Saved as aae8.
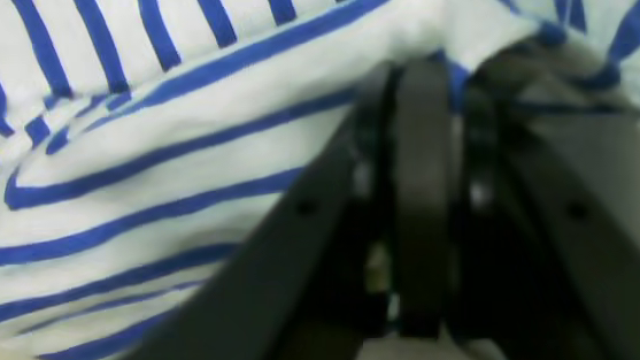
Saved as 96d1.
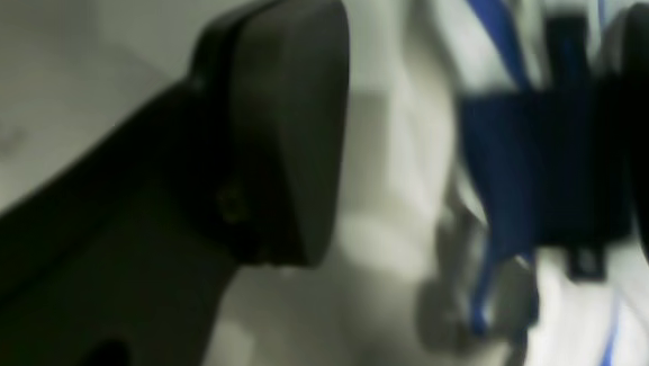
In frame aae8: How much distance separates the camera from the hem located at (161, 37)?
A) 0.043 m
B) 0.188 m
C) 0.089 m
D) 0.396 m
B

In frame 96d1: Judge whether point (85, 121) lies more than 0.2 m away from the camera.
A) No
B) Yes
B

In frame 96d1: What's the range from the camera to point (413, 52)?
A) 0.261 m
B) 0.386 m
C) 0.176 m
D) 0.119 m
C

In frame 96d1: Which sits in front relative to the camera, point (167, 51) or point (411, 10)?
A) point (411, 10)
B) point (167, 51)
A

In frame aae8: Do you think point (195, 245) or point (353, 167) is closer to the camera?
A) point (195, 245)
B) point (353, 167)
B

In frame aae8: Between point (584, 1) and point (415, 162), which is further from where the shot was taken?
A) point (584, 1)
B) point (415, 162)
A

